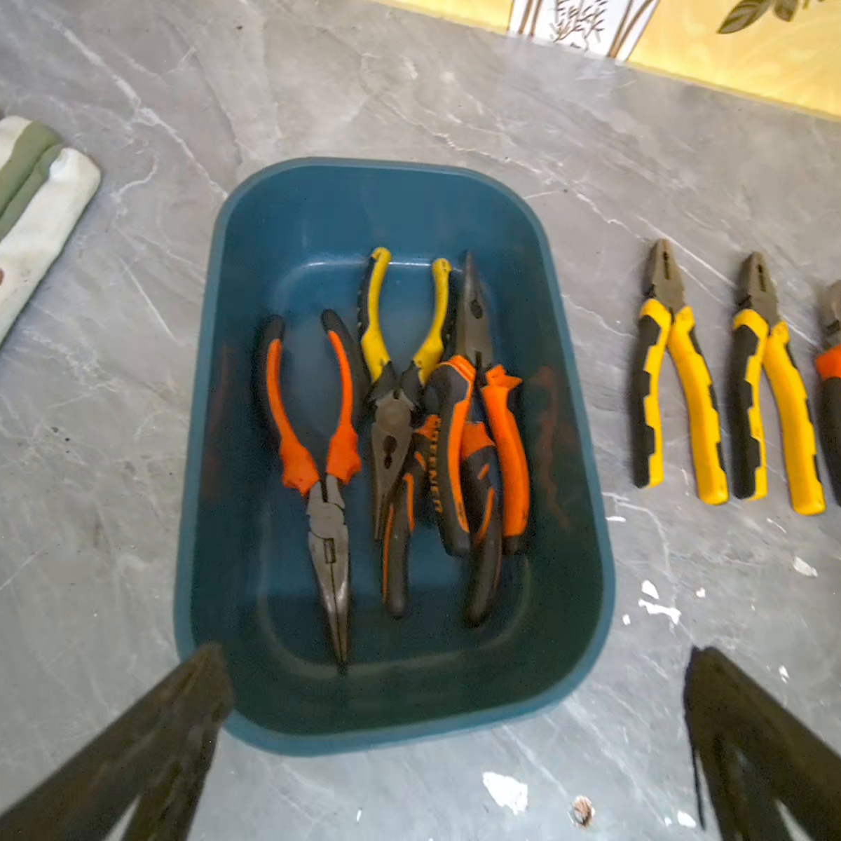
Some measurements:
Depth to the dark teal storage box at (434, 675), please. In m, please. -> Estimated at 0.220 m.
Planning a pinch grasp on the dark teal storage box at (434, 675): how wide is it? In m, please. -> 0.164 m or so.
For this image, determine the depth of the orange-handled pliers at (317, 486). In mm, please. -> Its depth is about 228 mm.
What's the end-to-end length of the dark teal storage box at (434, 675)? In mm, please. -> Estimated 245 mm.
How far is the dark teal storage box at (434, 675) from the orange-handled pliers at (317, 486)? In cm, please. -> I'd say 10.0 cm.
